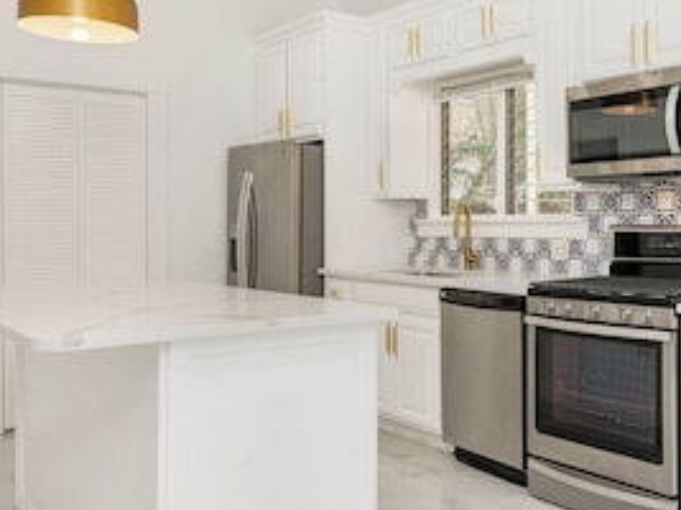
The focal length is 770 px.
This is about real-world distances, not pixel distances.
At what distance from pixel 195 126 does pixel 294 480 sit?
3786mm

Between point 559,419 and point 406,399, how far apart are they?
117 cm

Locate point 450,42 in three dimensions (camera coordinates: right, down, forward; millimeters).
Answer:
(629, -1206, 4298)

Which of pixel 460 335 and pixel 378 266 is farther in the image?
pixel 378 266

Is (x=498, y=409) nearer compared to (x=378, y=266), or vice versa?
(x=498, y=409)

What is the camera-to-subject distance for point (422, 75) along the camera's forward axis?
4.57m

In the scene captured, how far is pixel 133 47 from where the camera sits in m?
5.41

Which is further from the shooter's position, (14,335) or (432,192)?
(432,192)

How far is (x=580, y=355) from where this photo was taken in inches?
121

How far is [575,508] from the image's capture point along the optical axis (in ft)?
10.2

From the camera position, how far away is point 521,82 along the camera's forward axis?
4241 millimetres

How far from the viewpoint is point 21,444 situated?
144 inches

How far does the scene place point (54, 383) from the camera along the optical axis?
3.10m

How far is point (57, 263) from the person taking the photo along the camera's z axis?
524 cm

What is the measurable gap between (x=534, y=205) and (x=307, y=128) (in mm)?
1671

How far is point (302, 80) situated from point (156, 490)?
140 inches

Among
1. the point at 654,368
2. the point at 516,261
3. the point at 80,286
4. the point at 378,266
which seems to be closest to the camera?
the point at 654,368

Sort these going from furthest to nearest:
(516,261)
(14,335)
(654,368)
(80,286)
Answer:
(516,261), (80,286), (654,368), (14,335)

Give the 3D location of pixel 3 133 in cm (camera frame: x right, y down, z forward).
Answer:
(-189, -73, 509)

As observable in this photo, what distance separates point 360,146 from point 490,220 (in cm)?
106

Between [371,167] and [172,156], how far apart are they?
139 centimetres

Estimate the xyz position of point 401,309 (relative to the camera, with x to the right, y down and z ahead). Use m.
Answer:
(0.35, 0.29, 4.21)

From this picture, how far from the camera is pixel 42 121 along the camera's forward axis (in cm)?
520
